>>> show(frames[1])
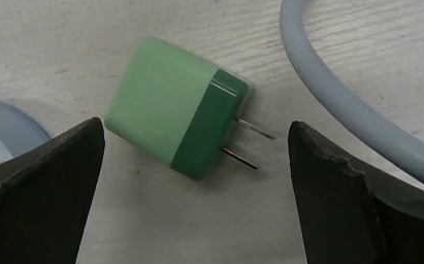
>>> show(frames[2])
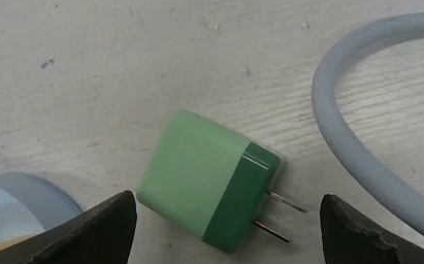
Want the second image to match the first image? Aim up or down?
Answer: down
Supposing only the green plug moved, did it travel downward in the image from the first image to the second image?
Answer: yes
